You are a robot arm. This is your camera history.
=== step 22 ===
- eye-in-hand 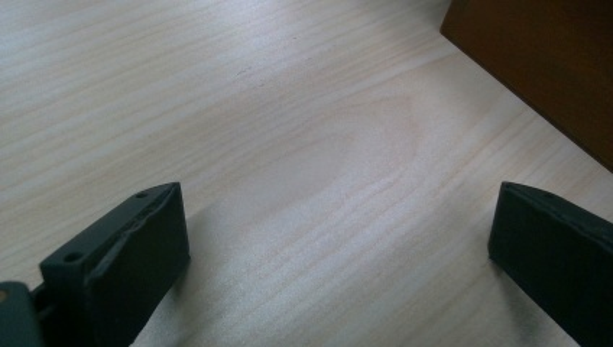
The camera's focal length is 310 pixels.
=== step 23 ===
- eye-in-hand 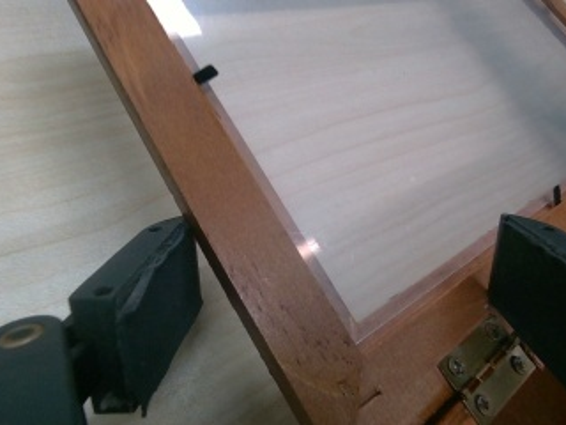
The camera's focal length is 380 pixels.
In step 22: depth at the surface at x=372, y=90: 5.0 inches.
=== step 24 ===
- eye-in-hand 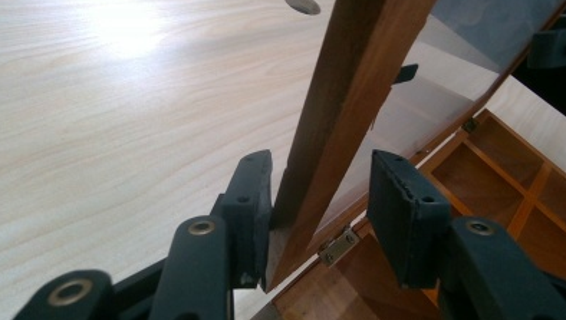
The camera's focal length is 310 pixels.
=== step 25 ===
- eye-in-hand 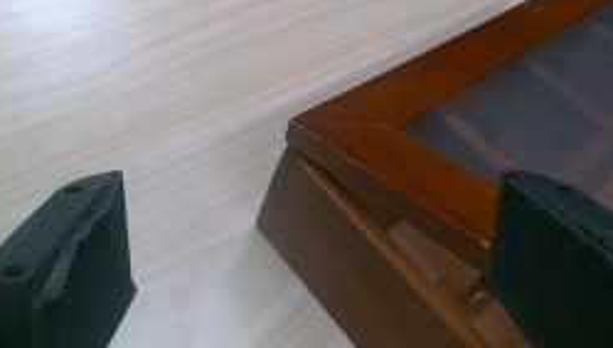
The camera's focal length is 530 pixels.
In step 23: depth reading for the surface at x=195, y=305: 3.5 inches.
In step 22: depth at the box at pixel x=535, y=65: 4.5 inches.
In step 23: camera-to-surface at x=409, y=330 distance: 3.3 inches.
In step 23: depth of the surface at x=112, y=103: 5.6 inches.
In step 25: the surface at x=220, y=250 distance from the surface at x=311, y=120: 2.6 inches.
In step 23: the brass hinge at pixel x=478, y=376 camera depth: 3.2 inches.
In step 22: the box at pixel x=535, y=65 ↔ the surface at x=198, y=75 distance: 5.1 inches.
